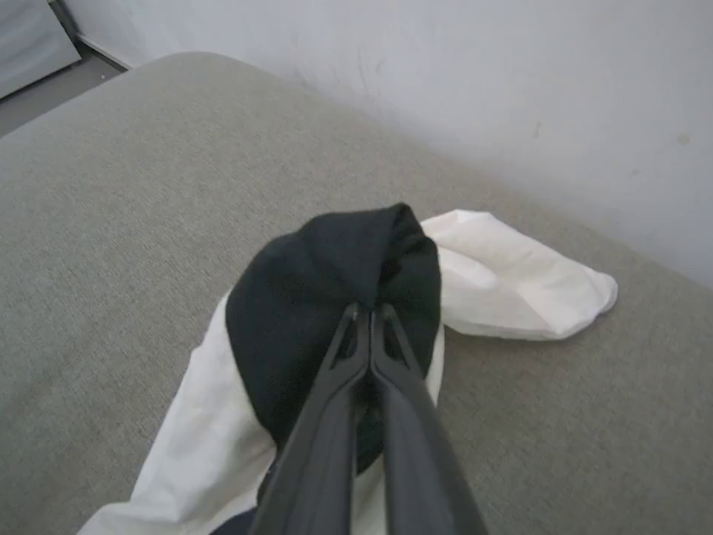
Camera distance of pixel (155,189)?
33.7 centimetres
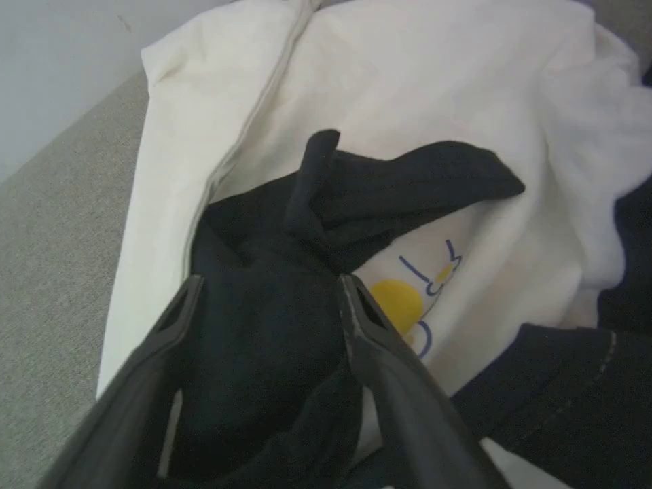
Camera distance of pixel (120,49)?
37.3 centimetres
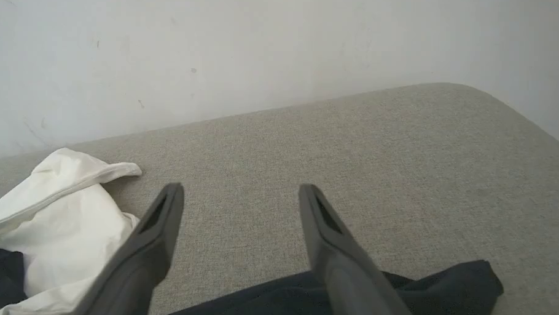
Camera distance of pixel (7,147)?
60.6 centimetres
